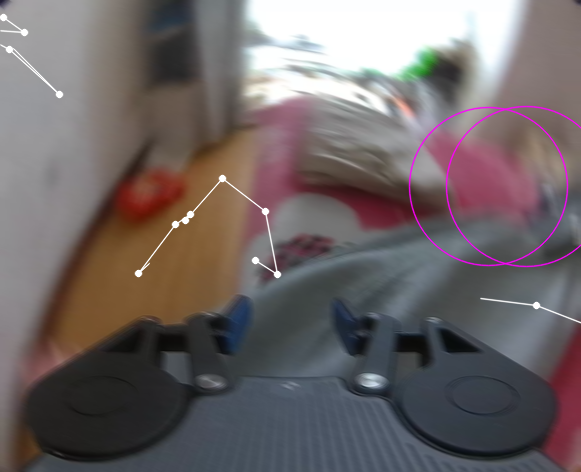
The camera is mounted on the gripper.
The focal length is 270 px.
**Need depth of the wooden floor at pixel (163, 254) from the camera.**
84.1 centimetres

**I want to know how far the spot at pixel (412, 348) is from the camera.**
8.8 centimetres

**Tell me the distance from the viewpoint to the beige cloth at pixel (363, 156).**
30.8 centimetres

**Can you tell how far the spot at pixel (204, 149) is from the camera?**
130.2 centimetres

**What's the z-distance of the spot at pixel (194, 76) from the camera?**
101.2 centimetres

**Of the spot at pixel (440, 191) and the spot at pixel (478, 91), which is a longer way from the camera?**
The spot at pixel (478, 91)

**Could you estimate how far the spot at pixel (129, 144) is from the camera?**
105.9 centimetres

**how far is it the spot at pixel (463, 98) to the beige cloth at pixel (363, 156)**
190.1 centimetres

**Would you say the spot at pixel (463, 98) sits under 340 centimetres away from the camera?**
Yes

